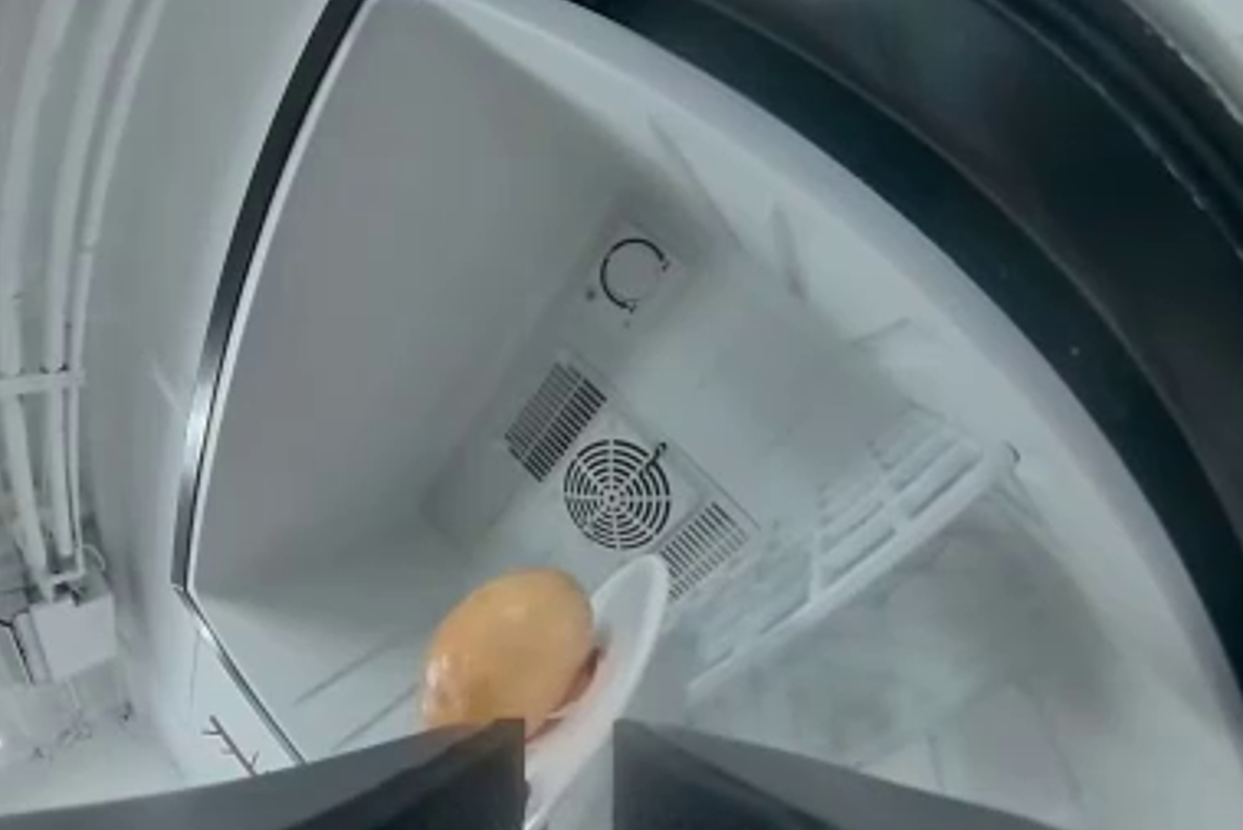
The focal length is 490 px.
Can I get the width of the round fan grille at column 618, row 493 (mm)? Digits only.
79

